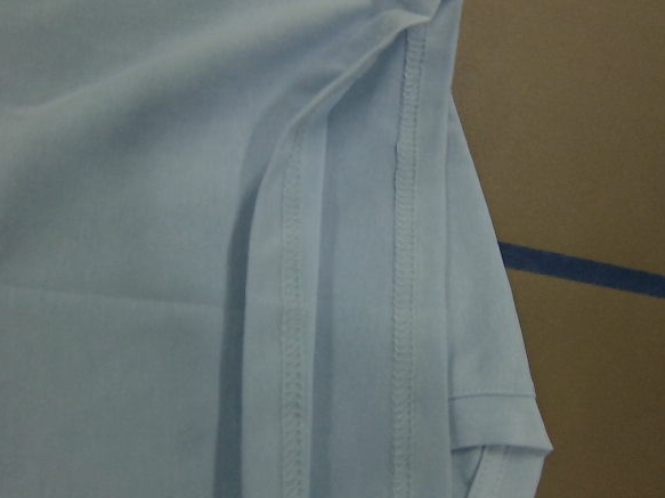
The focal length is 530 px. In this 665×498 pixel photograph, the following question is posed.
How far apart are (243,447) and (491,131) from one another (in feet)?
0.509

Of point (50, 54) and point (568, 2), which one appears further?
point (568, 2)

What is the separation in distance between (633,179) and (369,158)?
0.399 feet

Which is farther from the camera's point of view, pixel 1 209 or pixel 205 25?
pixel 205 25

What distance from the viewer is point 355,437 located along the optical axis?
0.177 meters

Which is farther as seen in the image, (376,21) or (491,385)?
(376,21)

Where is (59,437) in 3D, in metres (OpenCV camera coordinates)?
(-0.081, 0.056, 0.156)

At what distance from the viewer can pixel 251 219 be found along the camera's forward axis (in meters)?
0.184

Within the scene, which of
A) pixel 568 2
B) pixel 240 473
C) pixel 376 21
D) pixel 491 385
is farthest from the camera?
pixel 568 2

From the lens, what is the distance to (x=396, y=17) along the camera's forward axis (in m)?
0.210

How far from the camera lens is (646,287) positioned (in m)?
0.220

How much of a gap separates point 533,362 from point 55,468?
0.539ft

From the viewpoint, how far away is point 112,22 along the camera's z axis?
7.45 inches

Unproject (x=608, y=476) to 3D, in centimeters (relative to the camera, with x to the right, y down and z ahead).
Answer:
(10.1, 8.4, 19.6)

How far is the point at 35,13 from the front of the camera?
0.183 metres

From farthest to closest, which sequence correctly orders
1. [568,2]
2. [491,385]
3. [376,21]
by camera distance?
[568,2], [376,21], [491,385]

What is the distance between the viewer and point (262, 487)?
6.54 inches

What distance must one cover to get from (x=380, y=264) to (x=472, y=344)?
1.74 inches

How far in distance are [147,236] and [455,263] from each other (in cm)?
11.0

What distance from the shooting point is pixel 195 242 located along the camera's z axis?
178 mm

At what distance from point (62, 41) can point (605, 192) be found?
0.727 ft

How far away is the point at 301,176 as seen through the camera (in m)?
0.191

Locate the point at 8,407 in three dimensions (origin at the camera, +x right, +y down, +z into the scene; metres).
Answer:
(-0.096, 0.047, 0.155)
